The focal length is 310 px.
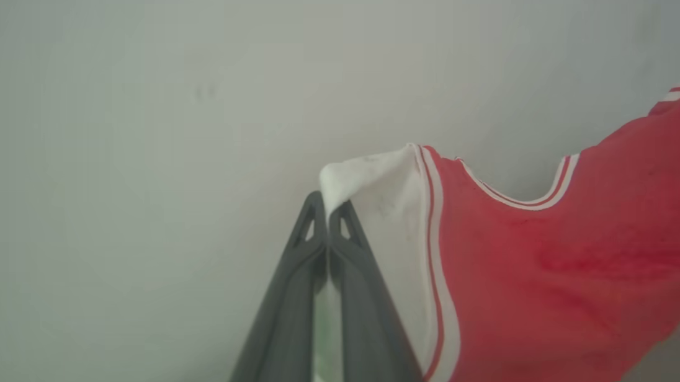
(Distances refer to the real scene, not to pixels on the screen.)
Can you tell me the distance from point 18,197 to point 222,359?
0.329 meters

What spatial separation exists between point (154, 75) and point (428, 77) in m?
0.294

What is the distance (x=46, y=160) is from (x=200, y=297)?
0.748 ft

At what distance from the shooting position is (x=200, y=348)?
43.3cm

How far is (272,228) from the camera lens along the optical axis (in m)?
0.383

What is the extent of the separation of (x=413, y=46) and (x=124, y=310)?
471mm

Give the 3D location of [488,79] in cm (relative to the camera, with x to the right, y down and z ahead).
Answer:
(19.4, -14.6, 38.5)

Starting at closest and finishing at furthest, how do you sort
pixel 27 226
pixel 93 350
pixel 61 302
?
pixel 27 226 → pixel 61 302 → pixel 93 350

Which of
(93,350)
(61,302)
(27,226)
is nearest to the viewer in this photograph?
(27,226)

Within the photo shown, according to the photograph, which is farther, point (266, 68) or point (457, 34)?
point (457, 34)

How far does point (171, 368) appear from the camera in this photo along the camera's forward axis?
43.4 centimetres

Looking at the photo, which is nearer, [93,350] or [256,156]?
[256,156]

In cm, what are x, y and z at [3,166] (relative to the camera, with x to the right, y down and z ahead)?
(-31.8, -2.2, 26.9)

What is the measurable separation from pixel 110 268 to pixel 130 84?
8.35 inches

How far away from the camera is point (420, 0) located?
1.042 feet

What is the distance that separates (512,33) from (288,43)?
0.923 ft

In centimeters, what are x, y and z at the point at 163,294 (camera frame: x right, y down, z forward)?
(-22.0, 12.9, 37.9)

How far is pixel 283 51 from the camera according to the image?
300 millimetres

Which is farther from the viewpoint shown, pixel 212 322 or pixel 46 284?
pixel 212 322

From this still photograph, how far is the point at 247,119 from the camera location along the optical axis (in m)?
0.318

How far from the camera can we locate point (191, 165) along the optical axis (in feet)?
1.057

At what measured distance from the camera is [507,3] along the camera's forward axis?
13.66 inches

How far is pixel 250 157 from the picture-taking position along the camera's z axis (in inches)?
13.26
